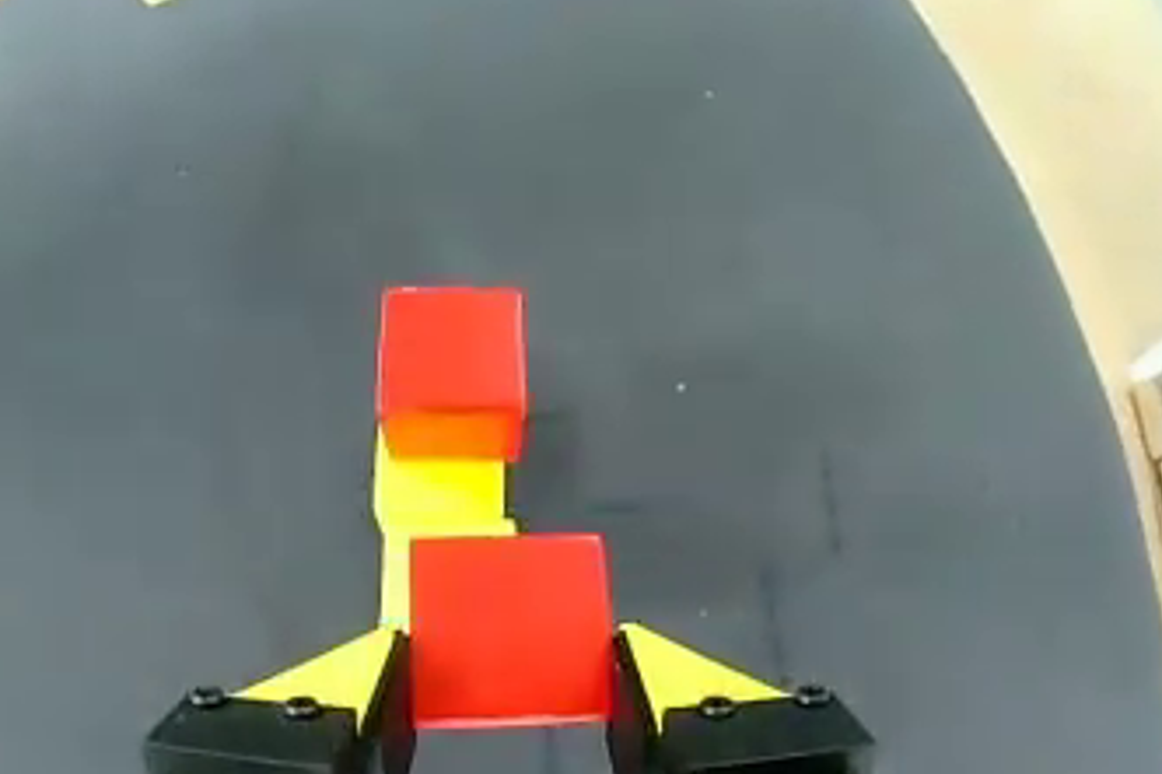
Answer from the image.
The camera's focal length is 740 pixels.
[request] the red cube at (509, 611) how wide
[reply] 3.0 cm.
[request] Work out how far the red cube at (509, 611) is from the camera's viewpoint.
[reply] 10.6 cm.
